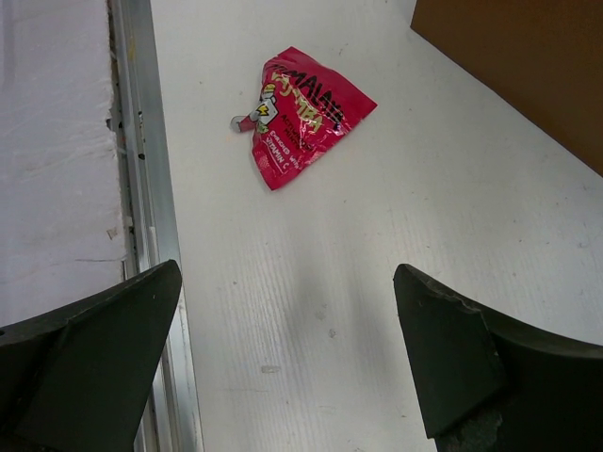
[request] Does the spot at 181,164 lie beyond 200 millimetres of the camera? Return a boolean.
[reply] true
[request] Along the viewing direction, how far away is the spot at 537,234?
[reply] about 252 millimetres
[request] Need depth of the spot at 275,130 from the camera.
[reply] about 270 millimetres
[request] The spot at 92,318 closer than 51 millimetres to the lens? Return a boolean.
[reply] false
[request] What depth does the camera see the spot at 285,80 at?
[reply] about 273 millimetres
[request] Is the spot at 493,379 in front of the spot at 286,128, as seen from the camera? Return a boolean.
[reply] true
